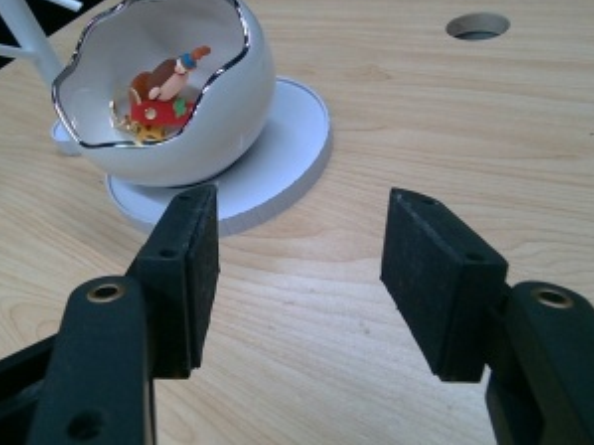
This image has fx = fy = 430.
Judging by the image, how wide do you think the bowl at 181,24 is, in cm? -> Around 12.6 centimetres.
